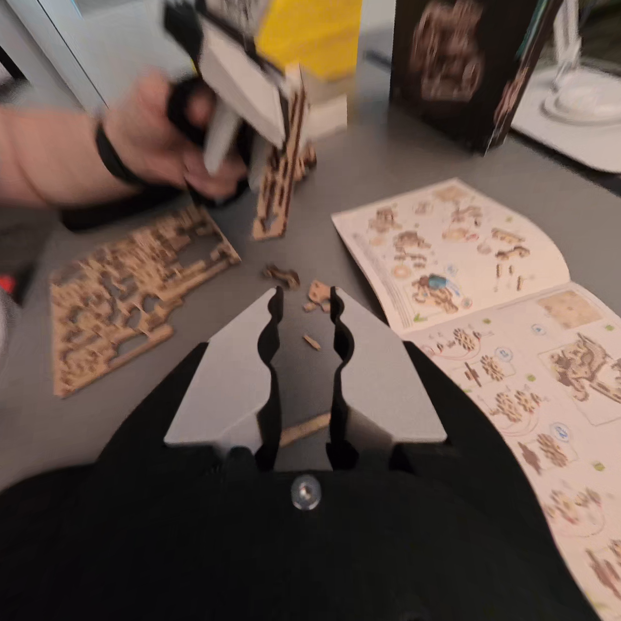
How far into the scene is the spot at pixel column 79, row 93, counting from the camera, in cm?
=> about 189.4 cm
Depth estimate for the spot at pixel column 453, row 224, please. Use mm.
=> about 231 mm
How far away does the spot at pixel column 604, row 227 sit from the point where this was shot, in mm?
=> about 220 mm
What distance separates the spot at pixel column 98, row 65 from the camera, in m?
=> about 1.940 m
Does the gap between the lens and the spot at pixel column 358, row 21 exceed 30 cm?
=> yep
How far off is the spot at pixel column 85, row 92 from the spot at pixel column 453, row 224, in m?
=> about 2.922 m
